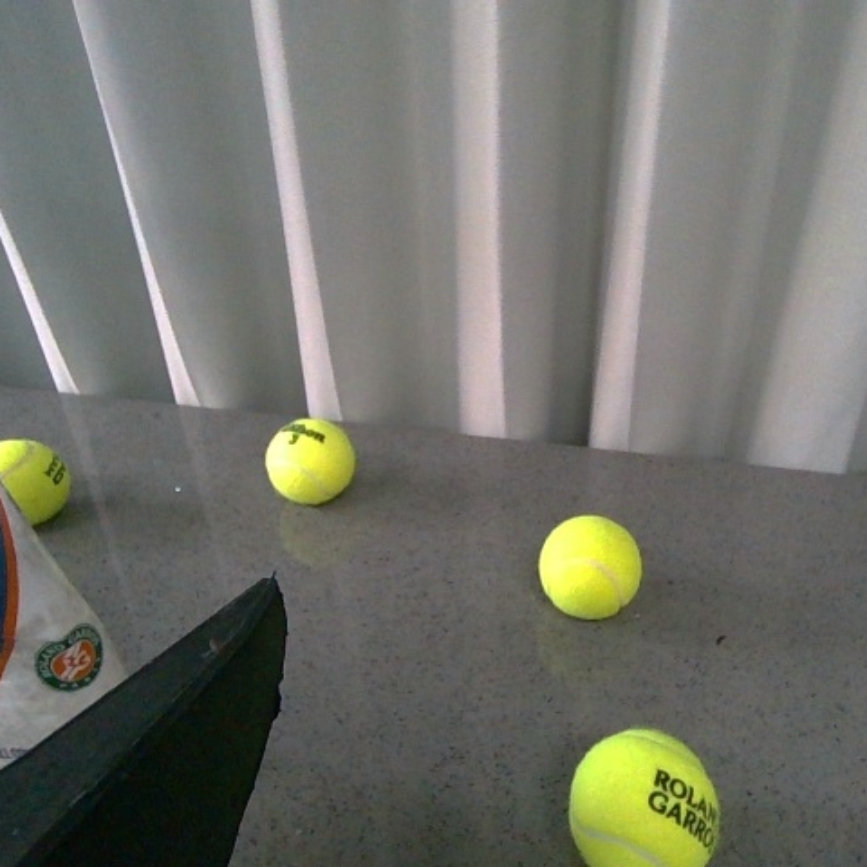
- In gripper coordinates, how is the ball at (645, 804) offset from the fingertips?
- right by 4.6 cm, down by 21.1 cm and forward by 10.7 cm
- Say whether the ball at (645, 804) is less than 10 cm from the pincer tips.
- nope
